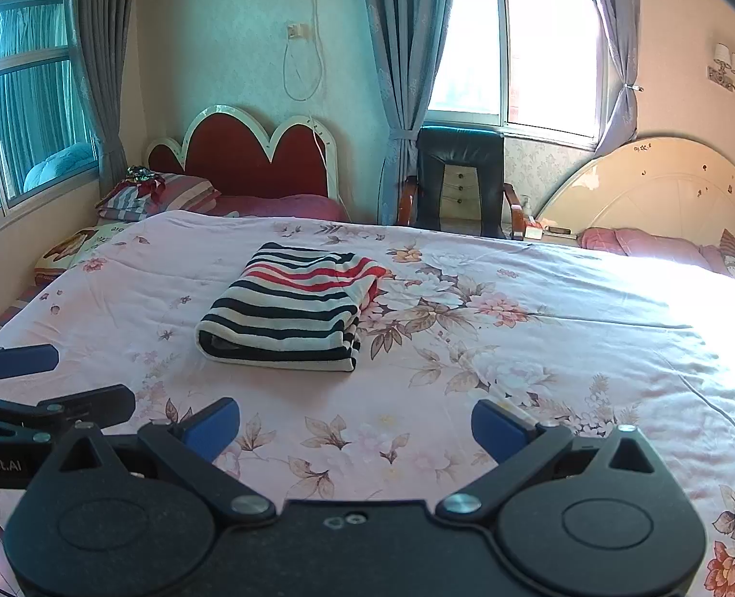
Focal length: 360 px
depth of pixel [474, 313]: 538 millimeters
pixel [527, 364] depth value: 431 millimeters
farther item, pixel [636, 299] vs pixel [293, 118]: pixel [293, 118]
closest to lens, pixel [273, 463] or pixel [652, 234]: pixel [273, 463]
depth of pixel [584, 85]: 1407 millimeters
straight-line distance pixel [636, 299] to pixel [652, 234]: 1591 millimeters
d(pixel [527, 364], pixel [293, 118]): 1880 millimeters
